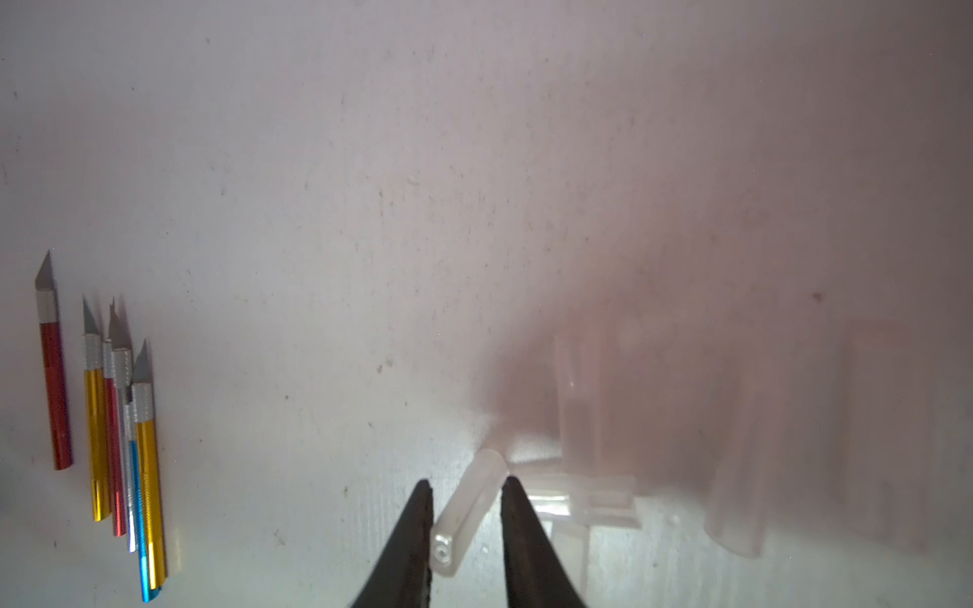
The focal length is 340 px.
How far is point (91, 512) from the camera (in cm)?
23.8
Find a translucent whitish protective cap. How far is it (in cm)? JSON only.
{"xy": [454, 528], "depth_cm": 10.3}
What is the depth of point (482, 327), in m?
0.121
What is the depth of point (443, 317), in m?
0.126
